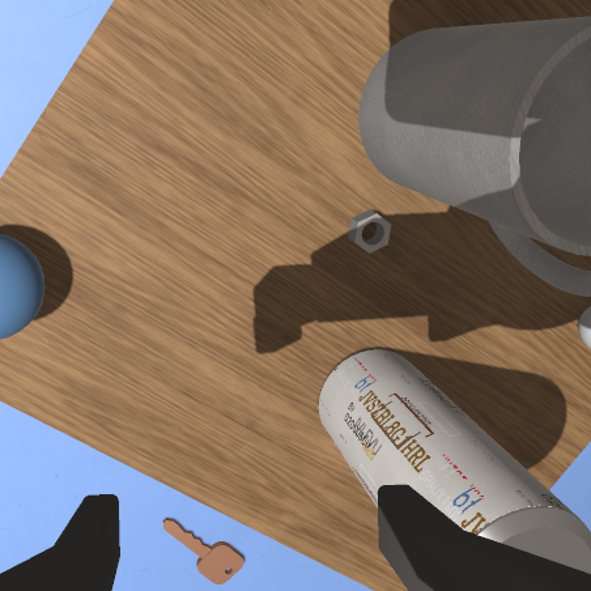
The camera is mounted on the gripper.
teleop check: sideways distance from claw to the can? Answer: 77 millimeters right
Which way and how far, horizontally and vertically, to line the fingers up with the mug? Answer: 74 millimeters right, 104 millimeters up
lateral/vertical alignment correction for the key Answer: 4 millimeters left, 88 millimeters down
what's the forward distance to the can from the fingertips along the gripper's axis Answer: 85 millimeters
